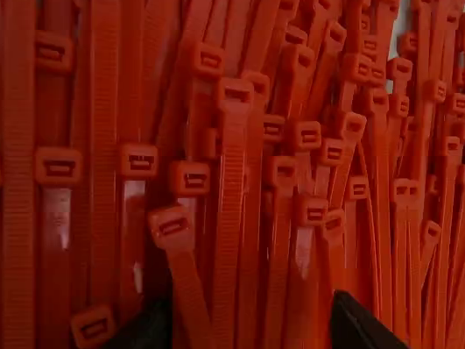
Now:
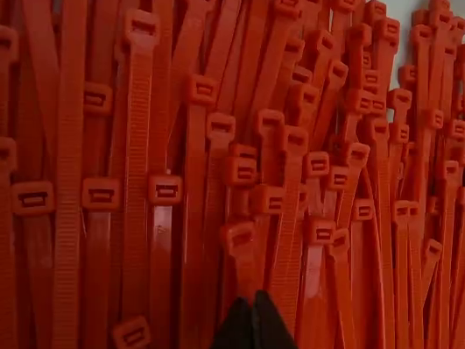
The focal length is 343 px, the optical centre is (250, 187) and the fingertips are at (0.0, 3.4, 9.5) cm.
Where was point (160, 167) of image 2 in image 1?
[133, 135]
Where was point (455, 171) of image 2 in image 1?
[456, 148]
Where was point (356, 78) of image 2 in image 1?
[354, 42]
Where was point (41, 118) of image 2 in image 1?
out of view
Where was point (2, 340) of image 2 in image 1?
out of view
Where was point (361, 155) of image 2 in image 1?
[357, 127]
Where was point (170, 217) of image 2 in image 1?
[143, 192]
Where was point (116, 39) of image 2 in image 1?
out of view
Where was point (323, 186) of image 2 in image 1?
[315, 160]
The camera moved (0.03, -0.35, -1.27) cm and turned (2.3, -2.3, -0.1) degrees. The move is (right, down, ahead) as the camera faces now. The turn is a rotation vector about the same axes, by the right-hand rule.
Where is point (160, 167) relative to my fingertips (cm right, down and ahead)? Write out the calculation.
Same point in image 1: (133, 135)
Lens distortion: small
With the camera's turn undone = (133, 135) rotated by (-2.3, 2.3, 0.1) degrees = (149, 149)
Shift in y = 149 - 167 = -18 px
Pixels from centre = 149 - 187 = -38 px
Depth = (focal length · move down - pixels from centre · move ahead) / shift = (343 · (-0.35) - (-38) · (-1.27)) / (-18) = (-120.05 - 48.26) / (-18) = -168.31 / (-18) = 9.4 cm
Right of the camera = (x - centre x) · depth / focal length = (160 - 250) · 9.4 / 343 = -2.5 cm
Down from the camera = (y - centre y) · depth / focal length = (167 - 187) · 9.4 / 343 = -0.5 cm
Offset = (right, down, depth) - fingertips = (-2.5, -0.5, 9.4) - (0.0, 3.4, 9.5) = (-2.5, -3.9, -0.1) cm
Between the fingers? no
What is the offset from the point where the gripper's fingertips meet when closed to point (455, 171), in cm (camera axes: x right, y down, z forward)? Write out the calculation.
Same point in image 1: (456, 148)
Lens distortion: small
With the camera's turn undone = (456, 148) rotated by (-2.3, 2.3, 0.1) degrees = (474, 161)
Shift in x = 474 - 455 = 19 px
Pixels from centre = 474 - 250 = 224 px
Depth = (focal length · move right - pixels from centre · move ahead) / shift = (343 · 0.03 - 224 · (-1.27)) / 19 = (10.29 - (-284.48)) / 19 = 294.77 / 19 = 15.5 cm
Right of the camera = (x - centre x) · depth / focal length = (455 - 250) · 15.5 / 343 = 9.3 cm
Down from the camera = (y - centre y) · depth / focal length = (171 - 187) · 15.5 / 343 = -0.7 cm
Offset = (right, down, depth) - fingertips = (9.3, -0.7, 15.5) - (0.0, 3.4, 9.5) = (9.3, -4.1, 6.0) cm
Between the fingers? no
